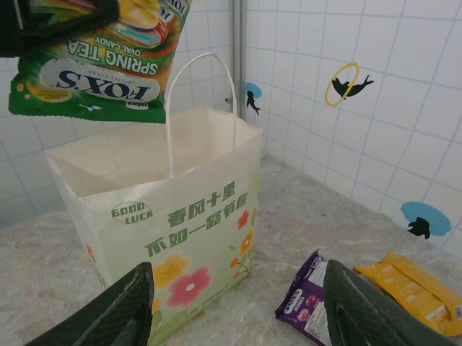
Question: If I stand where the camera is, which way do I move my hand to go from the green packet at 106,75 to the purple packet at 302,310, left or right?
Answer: right

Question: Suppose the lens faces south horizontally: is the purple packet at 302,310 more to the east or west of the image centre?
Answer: west

